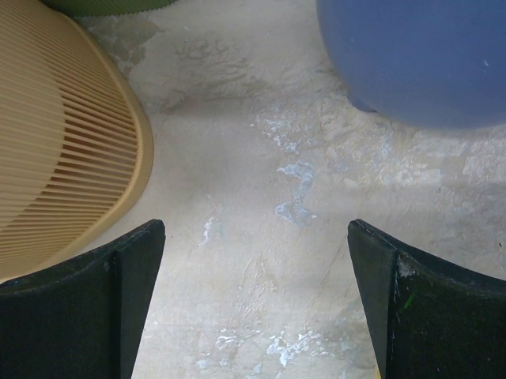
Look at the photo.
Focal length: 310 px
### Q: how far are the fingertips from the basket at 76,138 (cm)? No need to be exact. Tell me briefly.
It measures 15 cm.

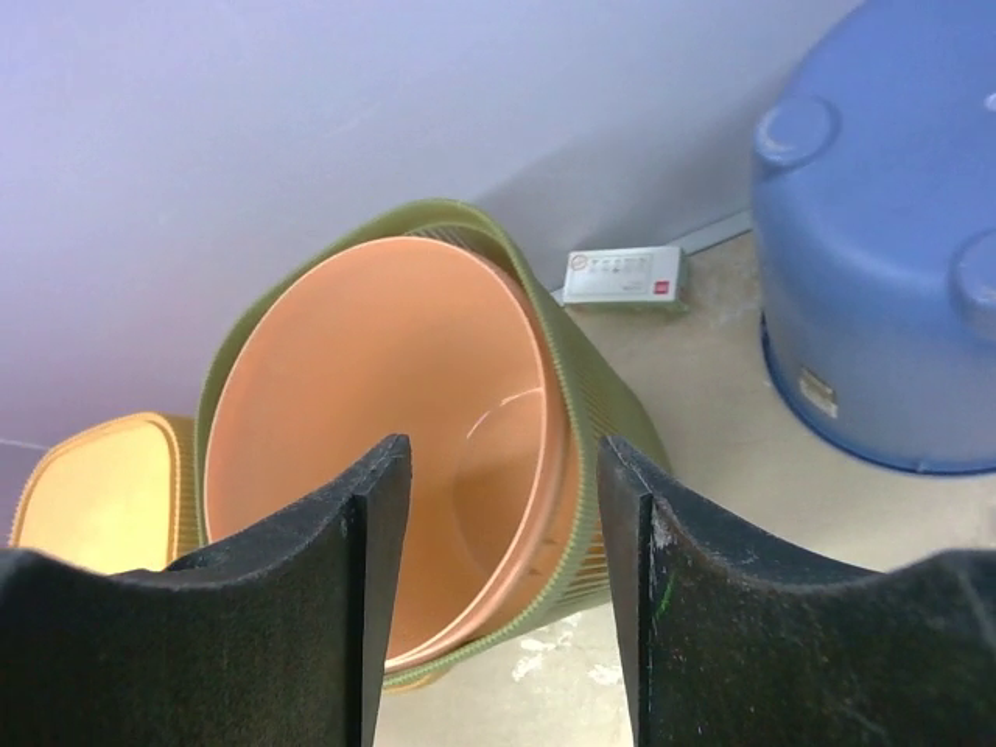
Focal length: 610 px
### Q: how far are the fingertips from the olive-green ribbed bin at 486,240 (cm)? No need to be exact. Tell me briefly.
It measures 21 cm.

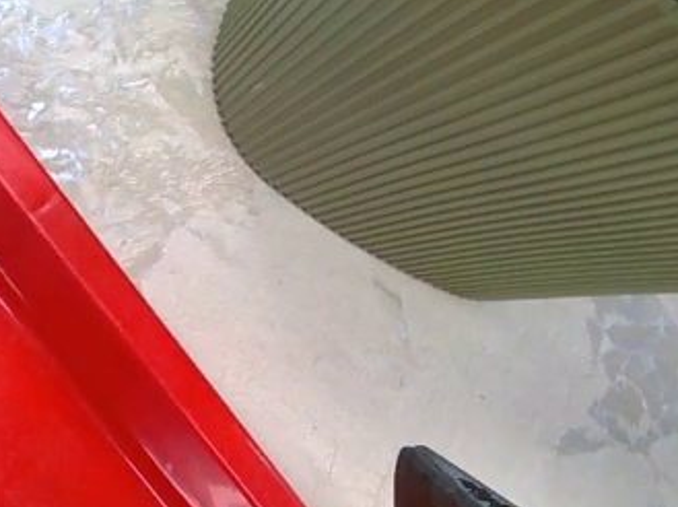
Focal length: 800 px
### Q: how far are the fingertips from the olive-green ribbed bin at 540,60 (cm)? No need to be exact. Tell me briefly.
It measures 14 cm.

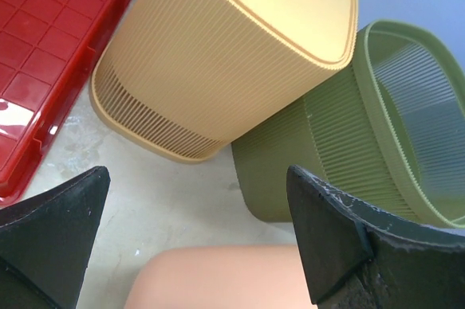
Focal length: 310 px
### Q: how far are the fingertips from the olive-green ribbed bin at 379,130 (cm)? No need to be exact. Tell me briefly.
It measures 25 cm.

